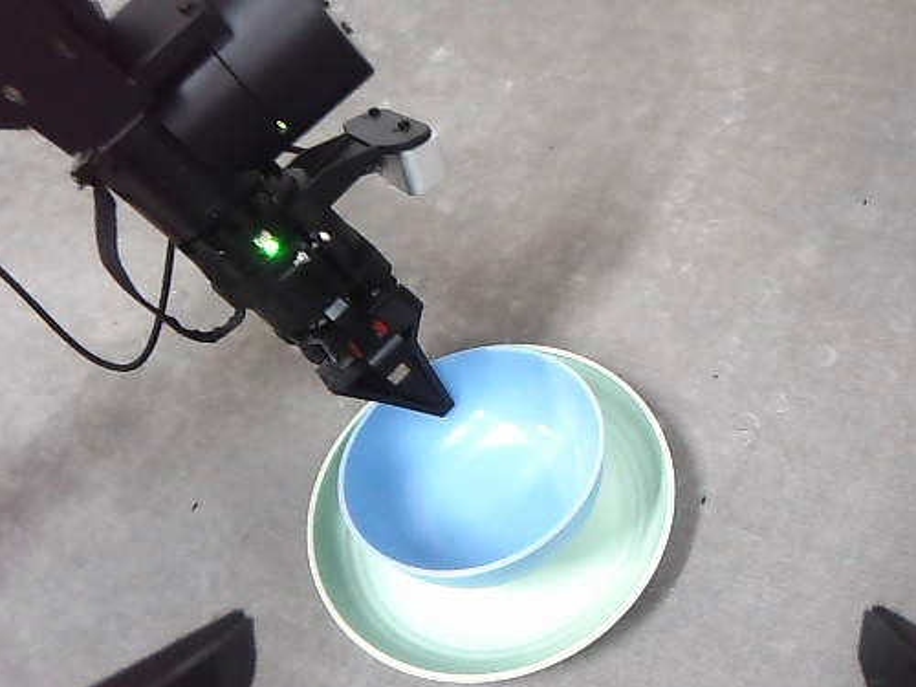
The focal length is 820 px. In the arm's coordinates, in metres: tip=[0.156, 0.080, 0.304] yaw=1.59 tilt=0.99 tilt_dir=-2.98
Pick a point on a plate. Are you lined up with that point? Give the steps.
Plate: at (515, 627)
Where the gripper would land if lowered straight down: below the picture
Error right in the picture ≈ -0.079 m
Error up in the picture ≈ 0.116 m
Picture right, in the arm's axes = (cos(yaw), sin(yaw)) = (cos(1.59), sin(1.59)) = (-0.019, 1.000)
Picture up, in the arm's axes = (-sin(yaw), cos(yaw)) = (-1.000, -0.019)
Move = error right · picture right + error up · picture up = -0.079 · (-0.019, 1.000) + 0.116 · (-1.000, -0.019) = (-0.114, -0.081) m
Goal = tip + move = (0.156, 0.080) + (-0.114, -0.081) = (0.042, -0.001) m
Distance to move = √((-0.114)² + (-0.081)²) = 0.140 m
Lined up (within 0.02 m)? 0.140 ≥ 0.02, so no
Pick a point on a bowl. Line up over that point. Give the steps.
Bowl: at (466, 495)
Where the gripper would land if lowered straight down: below the picture
Error right in the picture ≈ -0.108 m
Error up in the picture ≈ 0.191 m
Picture right, in the arm's axes = (cos(yaw), sin(yaw)) = (cos(1.59), sin(1.59)) = (-0.019, 1.000)
Picture up, in the arm's axes = (-sin(yaw), cos(yaw)) = (-1.000, -0.019)
Move = error right · picture right + error up · picture up = -0.108 · (-0.019, 1.000) + 0.191 · (-1.000, -0.019) = (-0.189, -0.112) m
Goal = tip + move = (0.156, 0.080) + (-0.189, -0.112) = (-0.033, -0.032) m
Distance to move = √((-0.189)² + (-0.112)²) = 0.220 m
Lined up already (within 0.02 m)? 0.220 ≥ 0.02, so no
